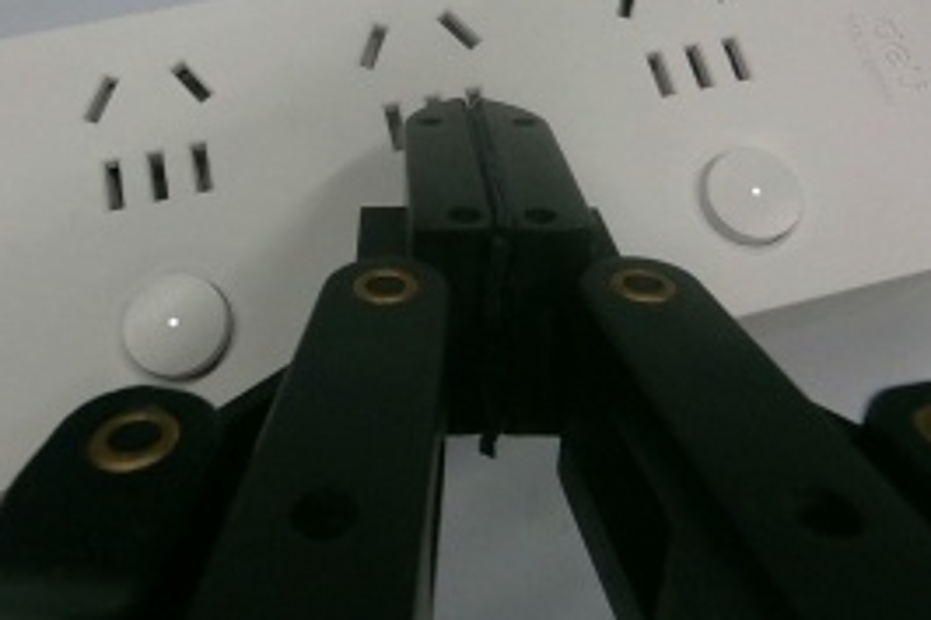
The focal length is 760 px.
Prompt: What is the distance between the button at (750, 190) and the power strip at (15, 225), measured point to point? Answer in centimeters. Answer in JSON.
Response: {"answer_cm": 10.7}

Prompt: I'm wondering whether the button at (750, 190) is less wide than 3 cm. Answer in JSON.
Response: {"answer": true}

